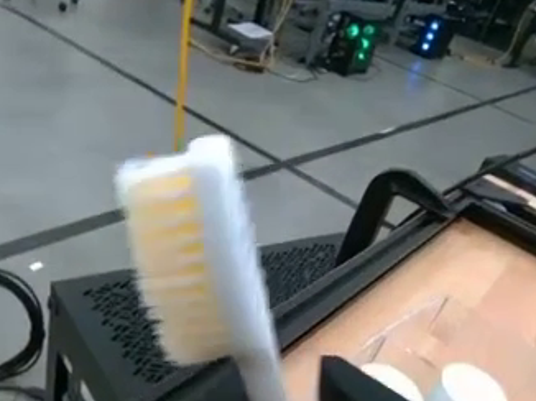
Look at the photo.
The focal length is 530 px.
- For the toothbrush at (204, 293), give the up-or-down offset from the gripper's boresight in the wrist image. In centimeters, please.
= up 2.7
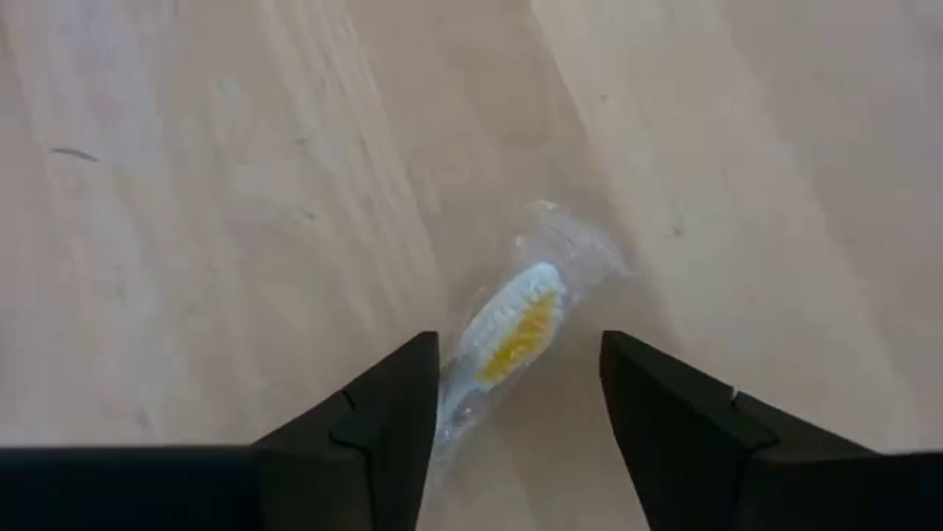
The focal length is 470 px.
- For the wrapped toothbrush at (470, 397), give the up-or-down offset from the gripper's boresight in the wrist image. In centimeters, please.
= down 1.4
